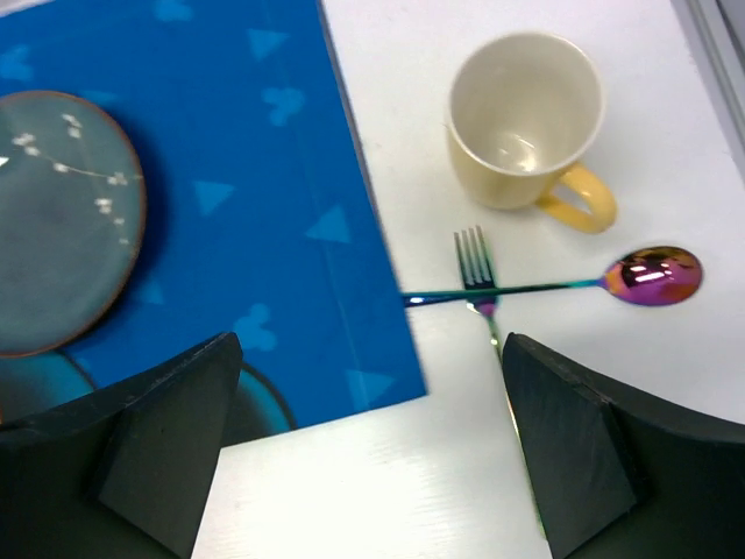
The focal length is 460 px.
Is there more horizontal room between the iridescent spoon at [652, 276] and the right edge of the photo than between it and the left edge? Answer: no
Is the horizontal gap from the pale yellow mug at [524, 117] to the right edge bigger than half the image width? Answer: no
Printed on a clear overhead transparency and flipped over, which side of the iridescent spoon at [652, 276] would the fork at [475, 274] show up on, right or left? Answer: right
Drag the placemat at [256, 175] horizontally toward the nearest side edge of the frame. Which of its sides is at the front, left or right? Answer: left
